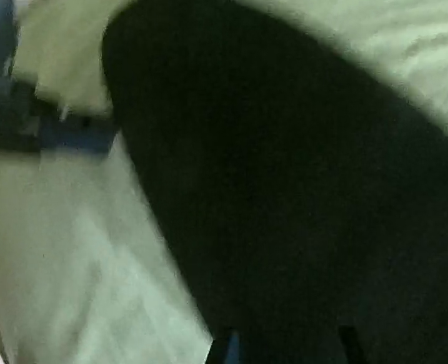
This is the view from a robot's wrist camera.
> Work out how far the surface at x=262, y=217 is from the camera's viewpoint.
17.8 cm
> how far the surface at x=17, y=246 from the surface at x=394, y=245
27.6 cm
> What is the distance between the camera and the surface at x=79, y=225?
24.4 cm
